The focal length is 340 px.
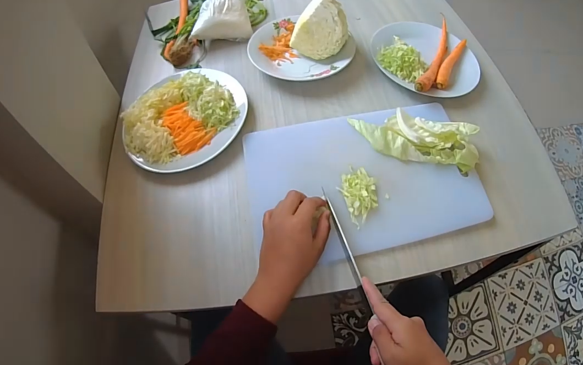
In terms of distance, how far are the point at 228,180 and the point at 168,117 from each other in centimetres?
16.1

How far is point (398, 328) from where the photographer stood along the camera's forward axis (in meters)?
0.308

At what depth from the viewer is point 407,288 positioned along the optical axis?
2.193 ft

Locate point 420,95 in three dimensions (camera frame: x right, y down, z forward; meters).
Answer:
(0.241, -0.160, 0.585)

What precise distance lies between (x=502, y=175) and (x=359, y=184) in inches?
9.98

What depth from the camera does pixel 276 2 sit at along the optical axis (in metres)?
0.759

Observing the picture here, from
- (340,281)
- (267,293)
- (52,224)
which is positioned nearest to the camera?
(267,293)

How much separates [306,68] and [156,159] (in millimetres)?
313

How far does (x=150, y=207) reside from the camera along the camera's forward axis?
0.493 meters

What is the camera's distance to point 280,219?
1.367ft

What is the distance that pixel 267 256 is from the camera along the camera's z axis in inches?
16.11

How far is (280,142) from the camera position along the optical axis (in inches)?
20.72

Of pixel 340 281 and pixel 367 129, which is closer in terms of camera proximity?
pixel 340 281

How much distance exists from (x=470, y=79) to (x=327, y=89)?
0.925 feet

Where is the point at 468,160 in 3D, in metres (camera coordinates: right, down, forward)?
(0.268, -0.033, 0.463)

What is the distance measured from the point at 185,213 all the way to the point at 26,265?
310mm

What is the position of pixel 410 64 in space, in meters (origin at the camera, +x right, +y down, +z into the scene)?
(0.215, -0.211, 0.557)

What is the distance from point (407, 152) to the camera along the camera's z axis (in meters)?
0.492

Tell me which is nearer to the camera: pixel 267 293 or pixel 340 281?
pixel 267 293

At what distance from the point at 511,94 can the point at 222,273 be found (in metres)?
0.625

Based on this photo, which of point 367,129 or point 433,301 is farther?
point 433,301

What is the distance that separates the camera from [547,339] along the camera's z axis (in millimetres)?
924

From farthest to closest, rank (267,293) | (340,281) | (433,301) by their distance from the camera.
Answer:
(433,301), (340,281), (267,293)
